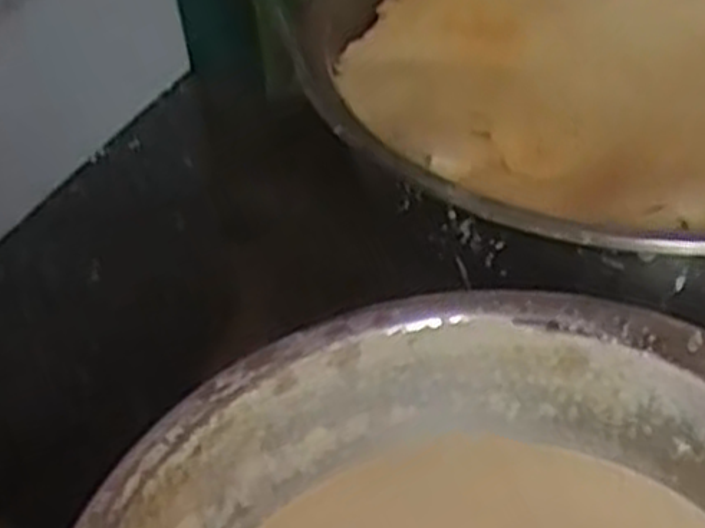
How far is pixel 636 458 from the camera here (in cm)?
85.9

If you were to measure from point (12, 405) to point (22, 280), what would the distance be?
0.192m

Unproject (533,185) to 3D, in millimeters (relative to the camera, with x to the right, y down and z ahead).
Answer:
(167, -72, 1004)

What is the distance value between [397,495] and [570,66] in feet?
1.642

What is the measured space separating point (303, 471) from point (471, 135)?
35.5cm

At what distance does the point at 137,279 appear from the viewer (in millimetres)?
1518

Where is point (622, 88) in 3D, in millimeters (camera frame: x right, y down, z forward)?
(277, -180, 1110)

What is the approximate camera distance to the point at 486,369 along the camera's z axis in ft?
2.821

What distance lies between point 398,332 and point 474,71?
1.242 ft

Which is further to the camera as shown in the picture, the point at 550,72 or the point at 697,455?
the point at 550,72

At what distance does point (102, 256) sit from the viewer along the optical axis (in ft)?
4.749

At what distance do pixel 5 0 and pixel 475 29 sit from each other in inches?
19.98

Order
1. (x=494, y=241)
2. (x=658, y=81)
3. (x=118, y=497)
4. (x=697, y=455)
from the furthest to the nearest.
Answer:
1. (x=658, y=81)
2. (x=494, y=241)
3. (x=697, y=455)
4. (x=118, y=497)

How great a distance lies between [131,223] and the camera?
1.462 metres

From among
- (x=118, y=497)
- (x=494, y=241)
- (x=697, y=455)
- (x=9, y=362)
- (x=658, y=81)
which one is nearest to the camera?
(x=118, y=497)

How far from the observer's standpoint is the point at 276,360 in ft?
2.680

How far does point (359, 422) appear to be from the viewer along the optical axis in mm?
869

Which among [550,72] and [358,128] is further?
[550,72]

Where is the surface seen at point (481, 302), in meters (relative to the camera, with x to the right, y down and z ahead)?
(0.100, 0.030, 0.844)

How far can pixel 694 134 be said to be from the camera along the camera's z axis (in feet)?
3.503

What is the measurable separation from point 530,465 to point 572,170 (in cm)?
29.8

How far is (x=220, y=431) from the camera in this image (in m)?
0.805

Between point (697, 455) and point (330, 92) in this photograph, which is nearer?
point (697, 455)
